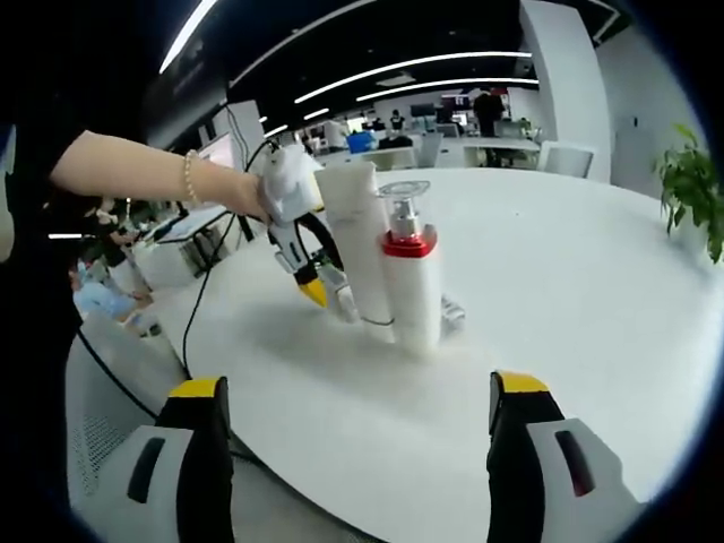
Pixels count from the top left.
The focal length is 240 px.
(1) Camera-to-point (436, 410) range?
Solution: about 17.9 cm
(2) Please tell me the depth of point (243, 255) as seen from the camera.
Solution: about 62.9 cm
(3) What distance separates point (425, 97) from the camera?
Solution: about 401.7 cm
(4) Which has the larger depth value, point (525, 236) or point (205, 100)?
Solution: point (205, 100)
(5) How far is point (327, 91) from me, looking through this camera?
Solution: about 416.8 cm
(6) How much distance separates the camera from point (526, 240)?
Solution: about 36.2 cm
